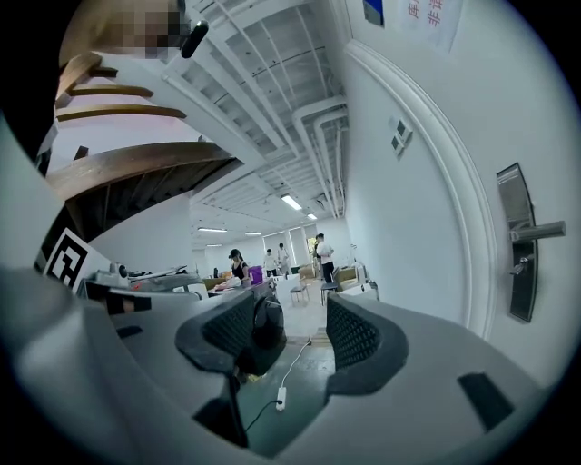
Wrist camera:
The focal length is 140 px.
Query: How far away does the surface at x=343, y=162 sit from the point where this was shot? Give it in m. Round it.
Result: about 2.1 metres
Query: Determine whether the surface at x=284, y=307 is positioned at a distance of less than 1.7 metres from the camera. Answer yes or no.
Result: no
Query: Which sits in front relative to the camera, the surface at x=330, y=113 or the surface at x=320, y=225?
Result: the surface at x=330, y=113
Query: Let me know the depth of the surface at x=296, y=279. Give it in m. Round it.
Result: about 3.2 metres
